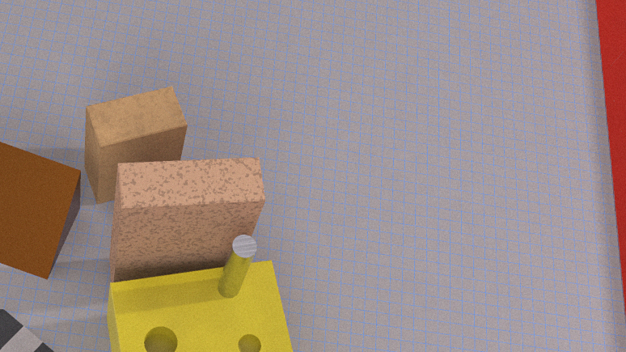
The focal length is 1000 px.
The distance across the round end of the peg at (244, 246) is 13 mm.
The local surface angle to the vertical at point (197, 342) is 90 degrees.
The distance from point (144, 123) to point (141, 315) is 118 mm.
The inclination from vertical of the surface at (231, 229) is 0 degrees.
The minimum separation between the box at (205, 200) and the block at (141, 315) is 8 mm.
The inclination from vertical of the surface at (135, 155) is 0 degrees.
